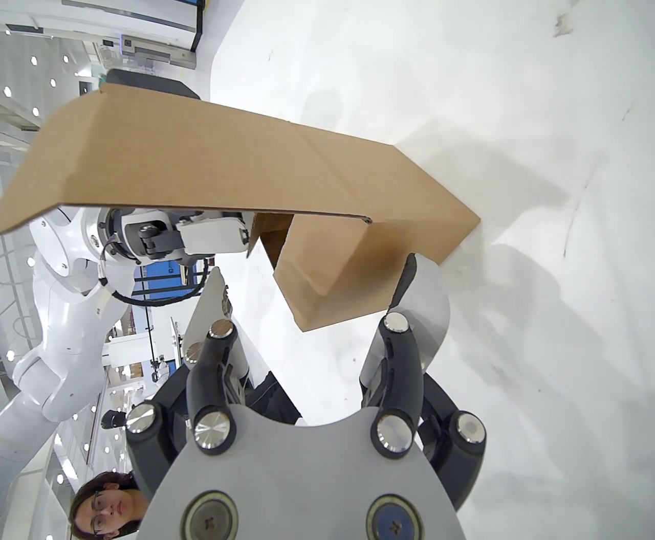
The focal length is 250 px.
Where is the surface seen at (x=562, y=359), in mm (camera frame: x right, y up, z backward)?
(108, -45, -96)

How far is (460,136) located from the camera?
12.8 centimetres

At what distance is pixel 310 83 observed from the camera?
9.69 inches

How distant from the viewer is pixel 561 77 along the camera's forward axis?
88 mm

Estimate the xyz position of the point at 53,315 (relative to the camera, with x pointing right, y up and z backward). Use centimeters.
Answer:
(-31.1, -7.1, -27.5)

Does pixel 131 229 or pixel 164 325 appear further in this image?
pixel 164 325

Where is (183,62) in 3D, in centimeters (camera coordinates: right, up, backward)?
(-161.6, 239.2, -292.2)

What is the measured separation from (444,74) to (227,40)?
0.53m

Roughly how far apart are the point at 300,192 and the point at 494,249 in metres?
0.10

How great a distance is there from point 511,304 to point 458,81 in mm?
120

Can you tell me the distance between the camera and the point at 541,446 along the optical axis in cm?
10.1

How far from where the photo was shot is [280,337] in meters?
0.36

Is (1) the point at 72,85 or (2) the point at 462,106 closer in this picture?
(2) the point at 462,106

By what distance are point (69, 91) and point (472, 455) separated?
577.3 cm

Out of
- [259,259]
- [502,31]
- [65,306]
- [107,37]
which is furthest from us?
[107,37]

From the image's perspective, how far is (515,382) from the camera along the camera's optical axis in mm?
112

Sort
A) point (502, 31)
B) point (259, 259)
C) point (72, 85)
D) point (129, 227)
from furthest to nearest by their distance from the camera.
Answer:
1. point (72, 85)
2. point (259, 259)
3. point (129, 227)
4. point (502, 31)

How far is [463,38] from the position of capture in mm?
120

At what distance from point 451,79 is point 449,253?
9.6 cm

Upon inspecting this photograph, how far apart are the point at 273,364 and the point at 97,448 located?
588.3cm

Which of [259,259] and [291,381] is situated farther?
[259,259]

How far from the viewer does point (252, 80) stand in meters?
0.38

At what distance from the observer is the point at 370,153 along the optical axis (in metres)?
0.14
